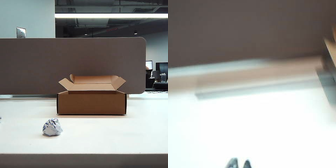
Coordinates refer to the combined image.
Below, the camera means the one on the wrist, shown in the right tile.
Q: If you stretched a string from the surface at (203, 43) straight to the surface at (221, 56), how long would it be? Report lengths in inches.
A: About 2.6 in apart.
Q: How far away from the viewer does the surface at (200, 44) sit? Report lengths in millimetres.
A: 730 mm or so.
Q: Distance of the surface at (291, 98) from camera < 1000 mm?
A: Yes
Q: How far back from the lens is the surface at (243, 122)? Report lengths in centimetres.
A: The depth is 57.2 cm.
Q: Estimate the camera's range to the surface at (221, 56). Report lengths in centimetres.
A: Looks like 75.8 cm.
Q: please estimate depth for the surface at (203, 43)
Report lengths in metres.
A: The camera is 0.730 m from the surface at (203, 43).
